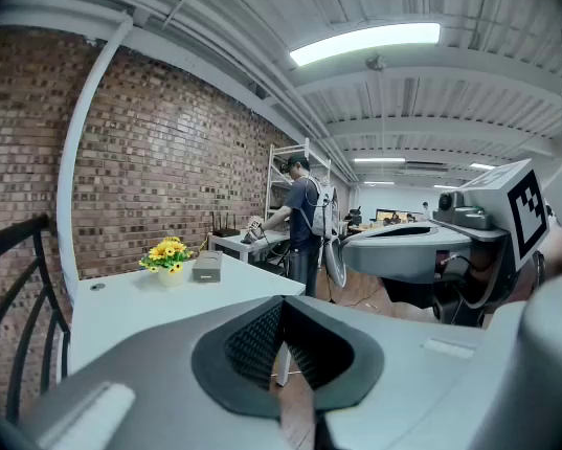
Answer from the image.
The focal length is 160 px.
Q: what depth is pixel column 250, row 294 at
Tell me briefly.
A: Roughly 58 centimetres from the viewpoint.
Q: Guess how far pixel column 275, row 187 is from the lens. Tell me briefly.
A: 249 centimetres, roughly.
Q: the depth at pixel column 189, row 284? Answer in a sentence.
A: The camera is 58 centimetres from pixel column 189, row 284.
